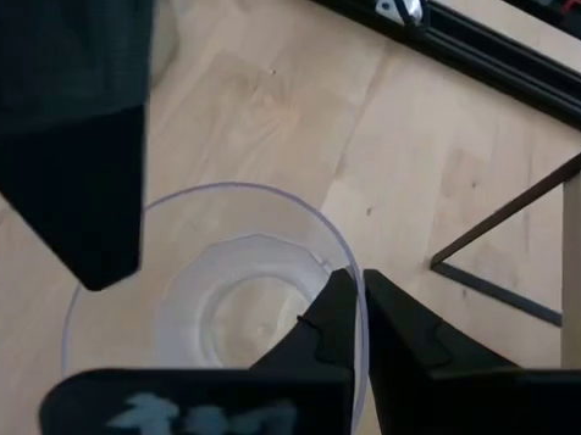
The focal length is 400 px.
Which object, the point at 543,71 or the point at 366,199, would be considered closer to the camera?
the point at 366,199

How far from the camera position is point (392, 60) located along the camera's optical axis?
0.41m

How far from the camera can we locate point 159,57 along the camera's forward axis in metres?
0.33

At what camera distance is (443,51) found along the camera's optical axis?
0.42m

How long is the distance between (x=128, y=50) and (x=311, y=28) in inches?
15.08

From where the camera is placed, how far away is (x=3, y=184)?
6.7cm

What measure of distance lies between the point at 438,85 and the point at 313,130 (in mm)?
164

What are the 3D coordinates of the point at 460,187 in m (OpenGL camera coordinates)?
(0.157, 0.028, -0.353)

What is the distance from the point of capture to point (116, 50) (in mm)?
68

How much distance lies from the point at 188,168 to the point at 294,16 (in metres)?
0.22

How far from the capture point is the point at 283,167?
324mm

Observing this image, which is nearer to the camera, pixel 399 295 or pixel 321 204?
pixel 399 295

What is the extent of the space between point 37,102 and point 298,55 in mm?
355

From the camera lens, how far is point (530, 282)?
321 mm

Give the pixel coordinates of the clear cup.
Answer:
[219,290]

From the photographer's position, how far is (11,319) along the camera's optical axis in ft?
0.78

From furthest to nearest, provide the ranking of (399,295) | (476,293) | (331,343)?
(476,293), (399,295), (331,343)

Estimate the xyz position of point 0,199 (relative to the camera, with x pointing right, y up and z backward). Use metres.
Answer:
(-0.189, 0.012, -0.268)
